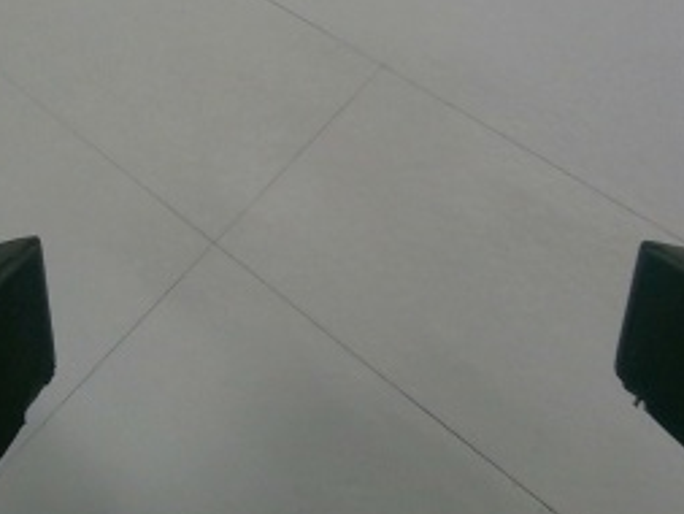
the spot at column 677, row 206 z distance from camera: 0.202 m
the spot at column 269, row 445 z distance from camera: 0.170 m
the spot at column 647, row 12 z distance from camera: 0.233 m
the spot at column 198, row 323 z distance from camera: 0.182 m
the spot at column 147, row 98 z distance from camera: 0.213 m
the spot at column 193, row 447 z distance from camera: 0.168 m
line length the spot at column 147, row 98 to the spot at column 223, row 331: 0.096 m
